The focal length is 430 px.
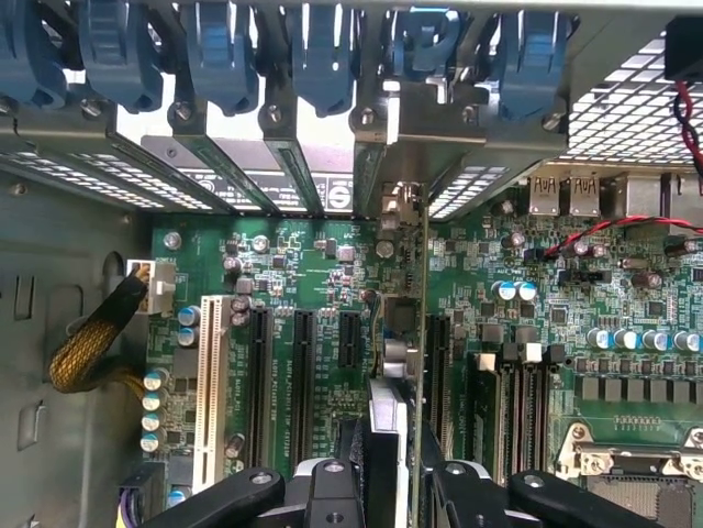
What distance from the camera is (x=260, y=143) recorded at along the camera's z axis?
0.106 meters

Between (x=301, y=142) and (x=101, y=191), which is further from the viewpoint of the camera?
(x=101, y=191)

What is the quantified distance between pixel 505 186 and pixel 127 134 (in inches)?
4.15

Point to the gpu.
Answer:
(423, 275)

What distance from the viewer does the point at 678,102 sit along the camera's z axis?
0.088 metres

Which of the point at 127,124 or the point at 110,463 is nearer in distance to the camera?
the point at 127,124

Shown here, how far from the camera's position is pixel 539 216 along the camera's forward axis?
0.204 m

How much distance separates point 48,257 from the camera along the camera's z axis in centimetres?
14.8

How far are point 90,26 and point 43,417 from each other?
5.15 inches

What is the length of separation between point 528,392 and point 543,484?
11.8cm

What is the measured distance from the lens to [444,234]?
205 mm

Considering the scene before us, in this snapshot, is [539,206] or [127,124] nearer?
[127,124]

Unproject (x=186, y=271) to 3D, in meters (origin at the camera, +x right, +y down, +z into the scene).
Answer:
(-0.078, 0.001, 0.204)

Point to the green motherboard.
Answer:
[320,254]

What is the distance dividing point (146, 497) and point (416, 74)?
193mm

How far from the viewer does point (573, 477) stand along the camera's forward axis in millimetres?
198

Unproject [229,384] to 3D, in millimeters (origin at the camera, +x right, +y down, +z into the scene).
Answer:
(-57, 54, 202)

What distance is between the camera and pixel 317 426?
0.662 ft

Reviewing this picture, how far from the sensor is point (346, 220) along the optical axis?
0.207 meters
